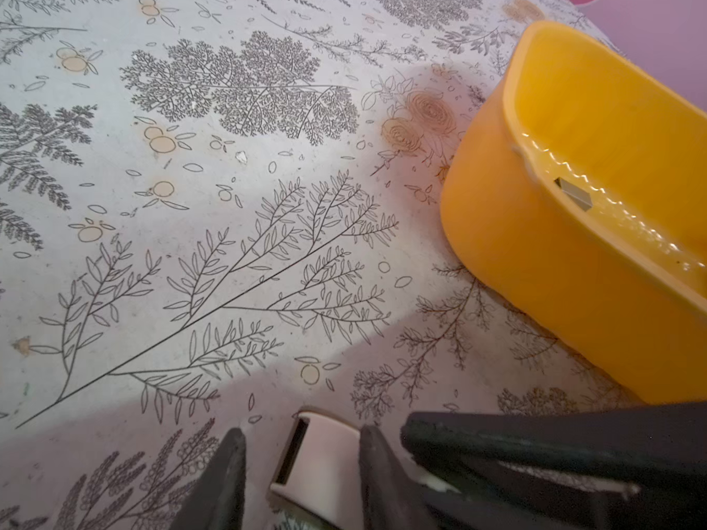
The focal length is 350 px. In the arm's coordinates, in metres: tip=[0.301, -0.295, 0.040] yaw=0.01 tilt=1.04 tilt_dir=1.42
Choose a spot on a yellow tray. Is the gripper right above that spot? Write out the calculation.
Yellow tray: pixel (672, 280)
Going straight down, the gripper lands at: (293, 449)
Gap right in the picture ≈ 0.122 m
Gap up in the picture ≈ 0.047 m
Picture right, in the arm's axes = (cos(yaw), sin(yaw)) = (cos(0.01), sin(0.01)) = (1.000, 0.010)
Picture up, in the arm's axes = (-sin(yaw), cos(yaw)) = (-0.010, 1.000)
Move = gap right × picture right + gap up × picture up = 0.122 × (1.000, 0.010) + 0.047 × (-0.010, 1.000) = (0.122, 0.048) m
New position = tip + move = (0.301, -0.295) + (0.122, 0.048) = (0.423, -0.247) m
Distance to move = √(0.122² + 0.048²) = 0.131 m
Lined up (within 0.02 m)? 0.131 ≥ 0.02, so no
